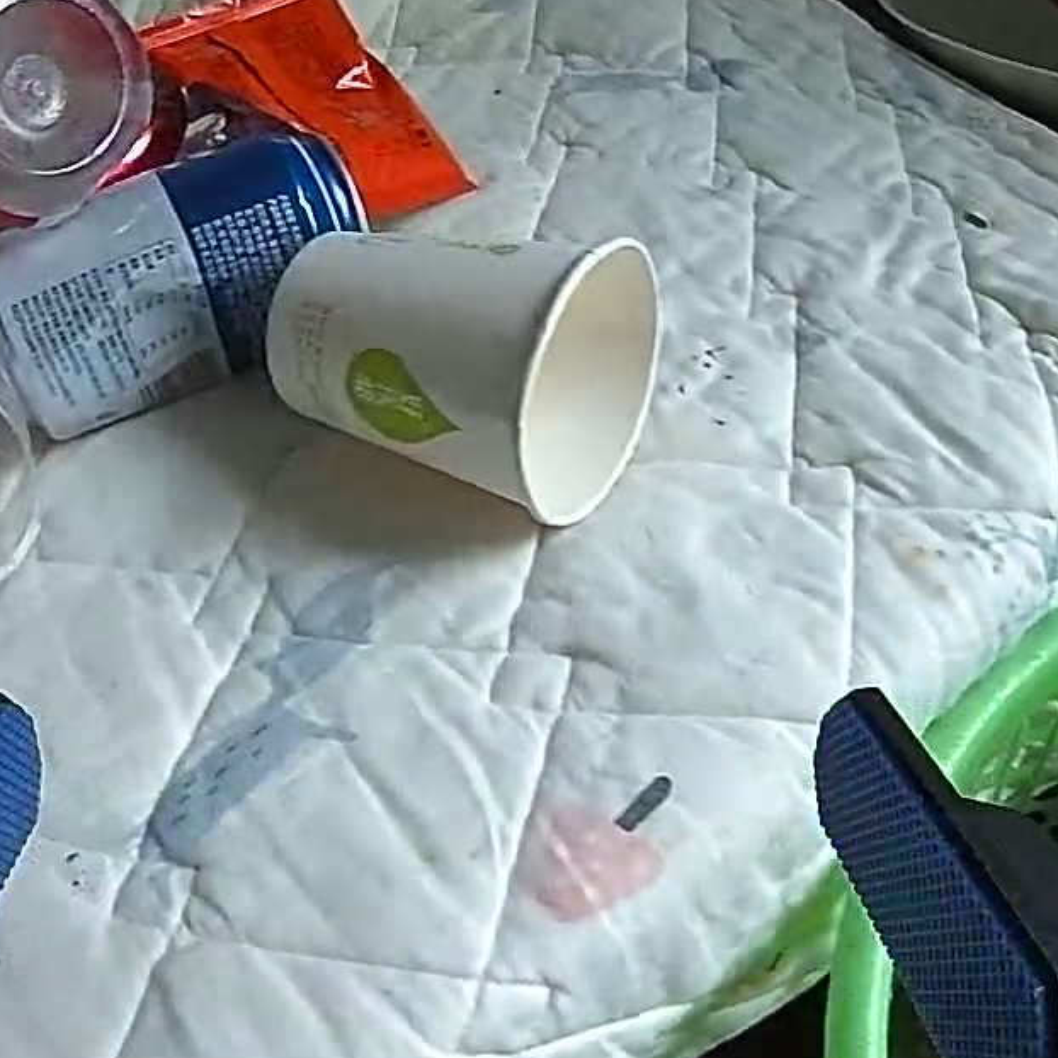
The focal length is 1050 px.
[request] Which fits the blank to make this true, farther from or closer to: 'the paper cup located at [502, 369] is ___ the camera than the orange wrapper'?
[reply] closer to
[request] Which half of the picture (left or right) would you mask so that the orange wrapper disappears?
[reply] left
[request] To get the orange wrapper out of the picture by the shortest sideways route, do I slide it left or right?
[reply] left
[request] Suppose a cable pulls the paper cup and the orange wrapper toward the lens at the same speed. Does the paper cup arrive first?
[reply] yes
